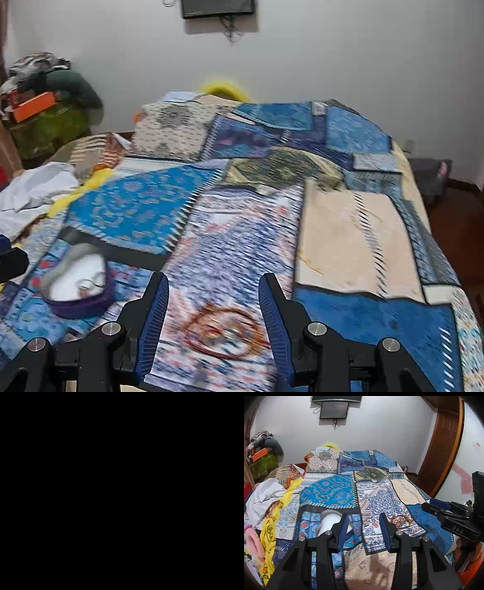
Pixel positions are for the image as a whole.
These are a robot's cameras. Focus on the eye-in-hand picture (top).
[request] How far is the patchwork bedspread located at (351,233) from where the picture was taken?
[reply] 0.322 m.
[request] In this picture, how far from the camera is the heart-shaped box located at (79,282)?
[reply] 0.245 m.
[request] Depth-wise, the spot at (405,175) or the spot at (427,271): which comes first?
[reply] The spot at (427,271).
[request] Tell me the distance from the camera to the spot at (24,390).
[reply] 0.031 m.
